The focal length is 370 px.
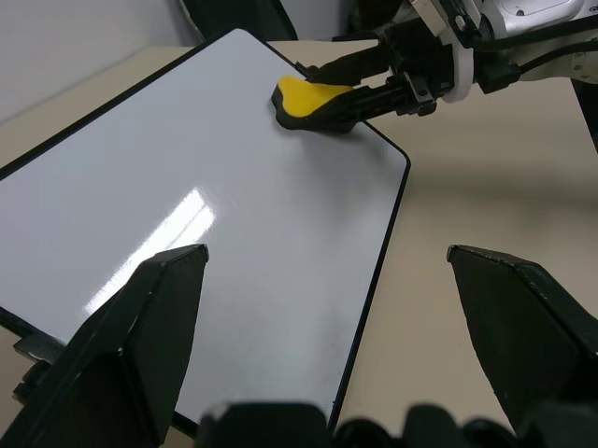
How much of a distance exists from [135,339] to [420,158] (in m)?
0.34

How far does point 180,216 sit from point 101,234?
40mm

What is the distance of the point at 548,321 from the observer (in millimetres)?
65

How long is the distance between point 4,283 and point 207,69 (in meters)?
0.19

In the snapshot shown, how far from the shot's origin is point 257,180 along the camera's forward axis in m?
0.23

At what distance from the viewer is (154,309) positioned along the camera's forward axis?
0.07 meters

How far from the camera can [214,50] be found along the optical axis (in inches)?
11.02

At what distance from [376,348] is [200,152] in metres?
0.16

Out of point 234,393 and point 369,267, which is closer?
point 234,393

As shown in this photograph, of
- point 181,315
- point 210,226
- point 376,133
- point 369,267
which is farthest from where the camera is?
point 376,133

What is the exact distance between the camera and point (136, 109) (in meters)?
0.22

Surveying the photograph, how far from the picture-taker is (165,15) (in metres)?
0.85

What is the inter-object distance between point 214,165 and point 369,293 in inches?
4.94

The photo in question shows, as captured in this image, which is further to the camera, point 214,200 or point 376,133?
point 376,133

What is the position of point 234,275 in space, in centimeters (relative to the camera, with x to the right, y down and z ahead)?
(-3.5, 2.6, 19.5)

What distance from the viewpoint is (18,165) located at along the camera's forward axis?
6.58 inches

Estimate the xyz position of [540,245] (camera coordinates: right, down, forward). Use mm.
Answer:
(175, 14, 265)

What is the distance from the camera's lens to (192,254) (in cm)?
9.3

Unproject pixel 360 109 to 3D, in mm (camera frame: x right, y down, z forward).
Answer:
(43, -85, 266)

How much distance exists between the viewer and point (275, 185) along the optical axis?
24.1cm

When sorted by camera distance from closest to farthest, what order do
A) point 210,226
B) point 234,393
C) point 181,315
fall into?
point 181,315 → point 234,393 → point 210,226

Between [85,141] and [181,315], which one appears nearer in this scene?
[181,315]

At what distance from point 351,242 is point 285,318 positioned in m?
0.08
